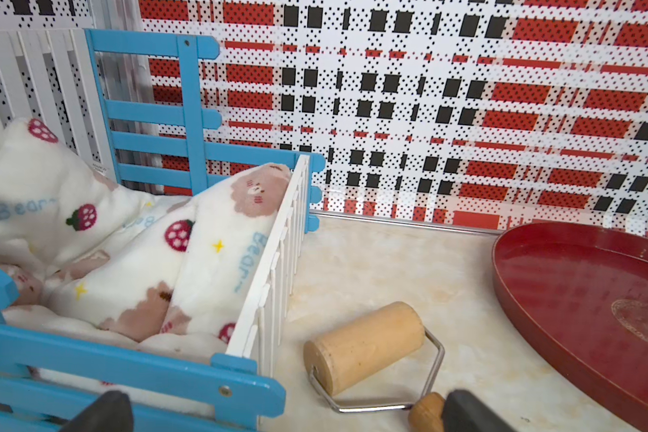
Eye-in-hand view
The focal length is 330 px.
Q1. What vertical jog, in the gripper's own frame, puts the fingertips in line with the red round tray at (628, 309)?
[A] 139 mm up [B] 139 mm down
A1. [B] 139 mm down

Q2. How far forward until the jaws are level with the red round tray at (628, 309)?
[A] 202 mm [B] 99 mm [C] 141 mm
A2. [A] 202 mm

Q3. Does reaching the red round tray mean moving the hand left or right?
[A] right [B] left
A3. [A] right

